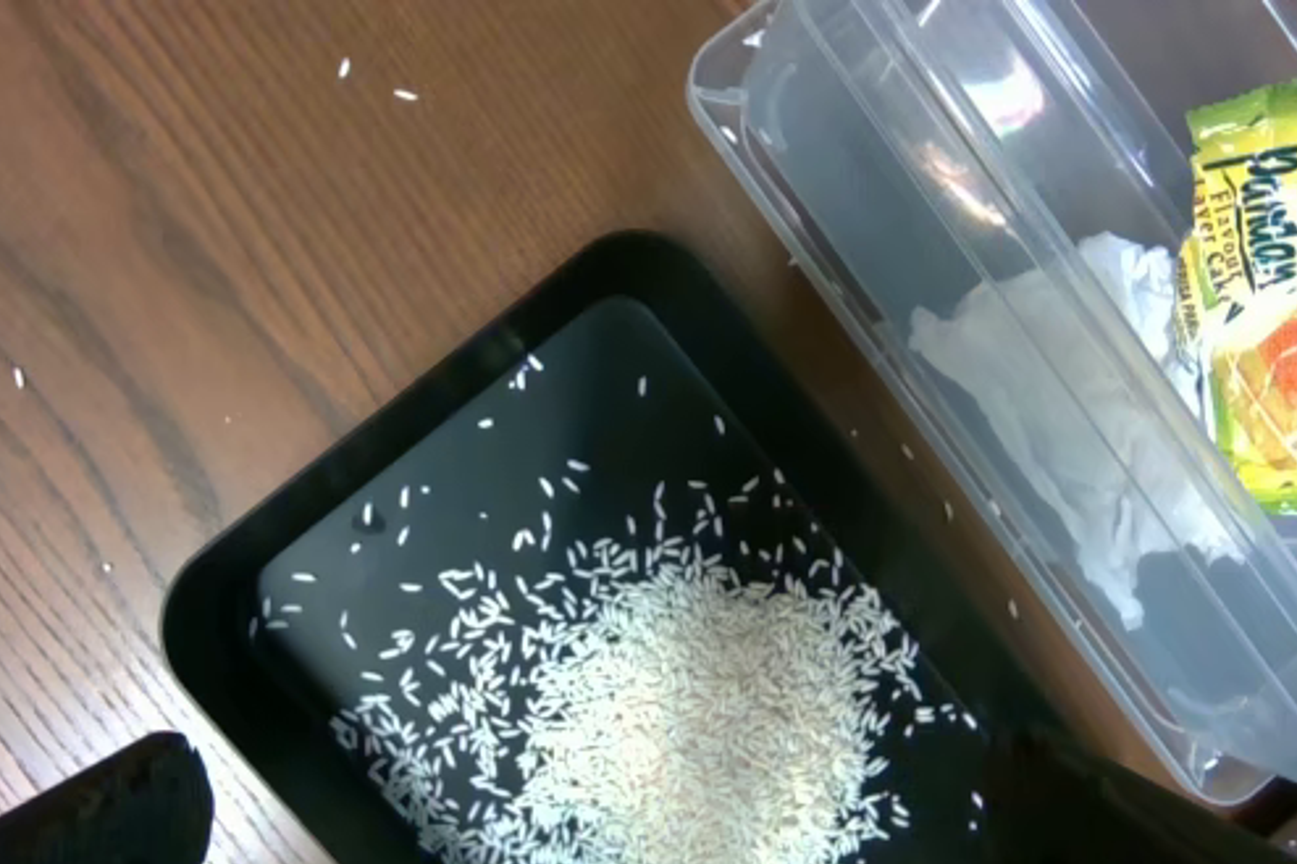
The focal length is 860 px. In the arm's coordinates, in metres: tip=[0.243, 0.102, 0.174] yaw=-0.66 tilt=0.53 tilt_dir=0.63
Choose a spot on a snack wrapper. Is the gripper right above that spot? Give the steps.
Snack wrapper: pixel (1293, 261)
Spot straight below the gripper: (495, 607)
Gap right in the picture ≈ 0.234 m
Gap up in the picture ≈ 0.108 m
Picture right, in the arm's axes = (cos(yaw), sin(yaw)) = (cos(-0.66), sin(-0.66)) = (0.790, -0.613)
Picture up, in the arm's axes = (-sin(yaw), cos(yaw)) = (0.613, 0.790)
Move = gap right × picture right + gap up × picture up = 0.234 × (0.790, -0.613) + 0.108 × (0.613, 0.790) = (0.251, -0.058) m
Goal = tip + move = (0.243, 0.102) + (0.251, -0.058) = (0.494, 0.044) m
Length of the move = √(0.251² + (-0.058)²) = 0.258 m
Lined up (within 0.02 m)? 0.258 ≥ 0.02, so no
